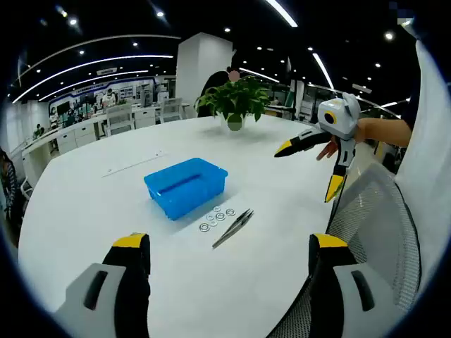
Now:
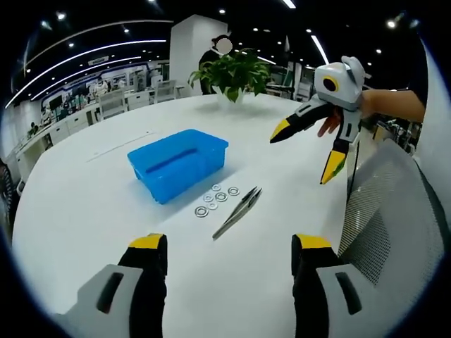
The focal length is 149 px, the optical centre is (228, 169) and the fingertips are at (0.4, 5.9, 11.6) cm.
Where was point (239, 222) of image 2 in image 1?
[234, 236]
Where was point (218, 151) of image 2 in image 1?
[219, 180]
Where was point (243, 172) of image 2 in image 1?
[239, 196]
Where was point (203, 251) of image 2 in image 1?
[204, 257]
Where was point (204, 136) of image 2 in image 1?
[207, 165]
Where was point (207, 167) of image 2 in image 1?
[209, 192]
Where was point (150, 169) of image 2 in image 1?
[162, 190]
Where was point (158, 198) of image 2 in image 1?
[170, 216]
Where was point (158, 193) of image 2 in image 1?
[170, 212]
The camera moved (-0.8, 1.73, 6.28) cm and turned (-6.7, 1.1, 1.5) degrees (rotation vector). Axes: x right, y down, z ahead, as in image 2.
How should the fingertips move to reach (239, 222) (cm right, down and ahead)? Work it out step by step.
Same point in image 1: (234, 236)
Lens distortion: small
With the camera's turn undone = (234, 236) rotated by (6.7, -1.1, -1.5) degrees = (232, 216)
Disparity in x = 232 - 239 = -7 px, too small to triangulate
Depth: about 20.0 cm
Right of the camera: about 1.6 cm
Down from the camera: about 7.5 cm
Offset = (right, down, depth) - fingertips = (1.6, 7.5, 20.0) - (0.4, 5.9, 11.6) = (1.2, 1.6, 8.4) cm
Is that point where the fingertips would close? no
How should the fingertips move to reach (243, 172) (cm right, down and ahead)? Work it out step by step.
Same point in image 1: (239, 196)
Lens distortion: small
With the camera's turn undone = (239, 196) rotated by (6.7, -1.1, -1.5) degrees = (236, 178)
Disparity in x = 236 - 243 = -7 px, too small to triangulate
Depth: about 29.8 cm
Right of the camera = (x - centre x) * depth / focal length = (243 - 228) * 29.8 / 149 = 3.0 cm
Down from the camera = (y - centre y) * depth / focal length = (172 - 169) * 29.8 / 149 = 0.6 cm
Offset = (right, down, depth) - fingertips = (3.0, 0.6, 29.8) - (0.4, 5.9, 11.6) = (2.6, -5.3, 18.2) cm
Is that point where the fingertips would close? no
